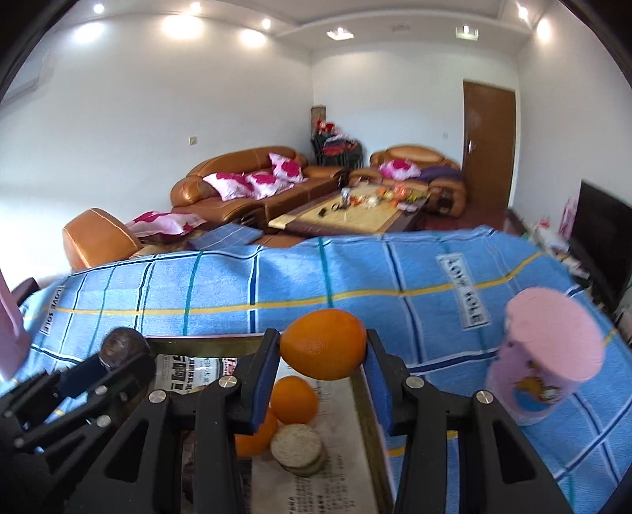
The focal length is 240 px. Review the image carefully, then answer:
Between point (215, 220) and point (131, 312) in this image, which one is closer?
point (131, 312)

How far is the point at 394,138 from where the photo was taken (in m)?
3.370

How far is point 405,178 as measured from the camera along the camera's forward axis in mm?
2798

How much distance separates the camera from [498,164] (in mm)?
2735

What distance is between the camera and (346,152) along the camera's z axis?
3364mm

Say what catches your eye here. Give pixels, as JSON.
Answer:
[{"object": "pink cup", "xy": [549, 356]}]

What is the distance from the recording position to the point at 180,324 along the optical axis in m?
0.229

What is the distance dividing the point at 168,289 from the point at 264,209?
1.879 meters

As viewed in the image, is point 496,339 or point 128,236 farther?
point 128,236

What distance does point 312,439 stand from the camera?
0.124 meters

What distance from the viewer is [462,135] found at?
9.288ft

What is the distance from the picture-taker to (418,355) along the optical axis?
0.653ft

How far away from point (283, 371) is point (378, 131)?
163.16 inches

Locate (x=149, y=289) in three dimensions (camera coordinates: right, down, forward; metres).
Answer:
(-0.211, 0.021, 0.249)

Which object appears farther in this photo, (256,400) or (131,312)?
(131,312)

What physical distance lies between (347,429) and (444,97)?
4.225m

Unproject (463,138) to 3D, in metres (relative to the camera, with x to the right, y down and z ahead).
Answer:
(2.234, -2.066, 2.850)

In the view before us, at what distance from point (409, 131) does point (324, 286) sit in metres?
3.984
